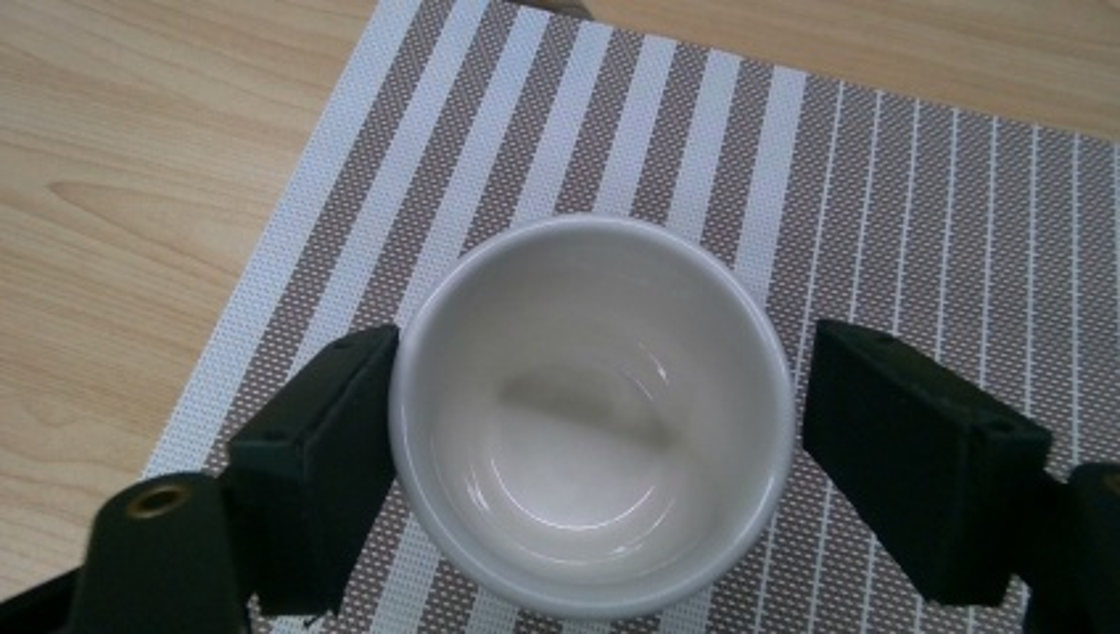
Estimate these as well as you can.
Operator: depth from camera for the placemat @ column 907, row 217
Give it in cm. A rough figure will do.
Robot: Approximately 18 cm.
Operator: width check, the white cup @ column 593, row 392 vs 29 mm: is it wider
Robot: Yep
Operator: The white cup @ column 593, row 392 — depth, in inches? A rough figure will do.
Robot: Roughly 4 in.
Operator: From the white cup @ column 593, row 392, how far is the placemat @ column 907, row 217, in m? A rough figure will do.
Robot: Looks like 0.14 m.
